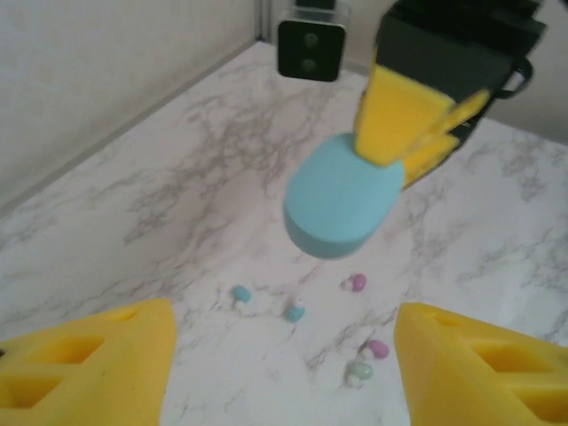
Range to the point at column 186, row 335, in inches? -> 14.7 in, roughly.
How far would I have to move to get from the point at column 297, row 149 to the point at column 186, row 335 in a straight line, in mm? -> That's roughly 330 mm.
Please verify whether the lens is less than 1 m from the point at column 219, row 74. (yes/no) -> yes
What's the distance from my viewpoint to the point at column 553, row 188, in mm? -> The depth is 532 mm.
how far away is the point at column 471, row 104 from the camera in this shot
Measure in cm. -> Approximately 14.2 cm.
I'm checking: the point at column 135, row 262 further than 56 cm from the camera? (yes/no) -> no
